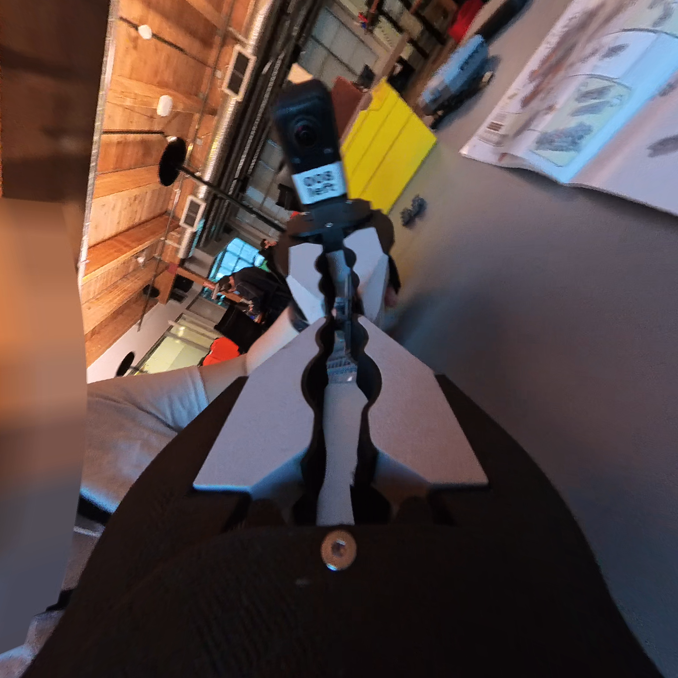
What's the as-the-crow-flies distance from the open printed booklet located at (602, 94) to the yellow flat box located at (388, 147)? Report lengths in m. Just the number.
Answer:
0.303
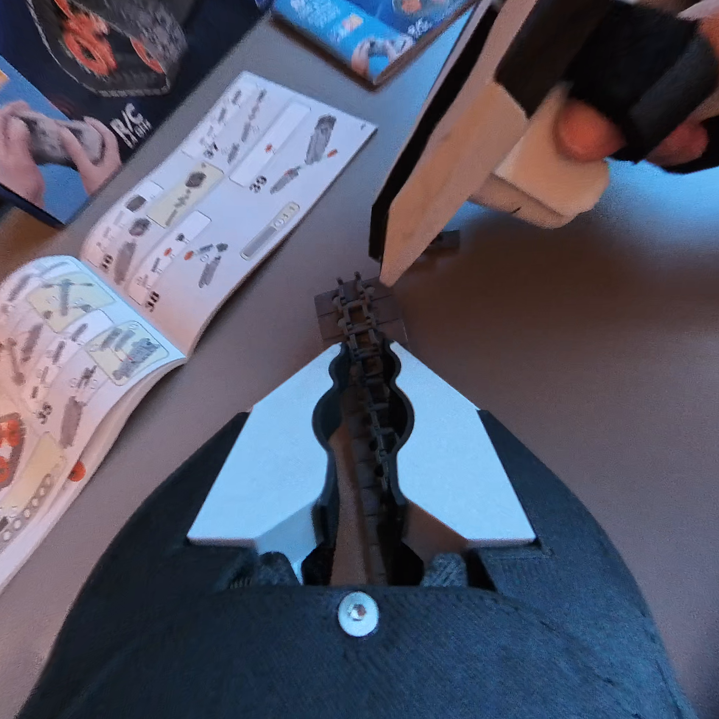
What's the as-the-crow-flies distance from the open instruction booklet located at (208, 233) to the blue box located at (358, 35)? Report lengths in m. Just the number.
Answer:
0.169
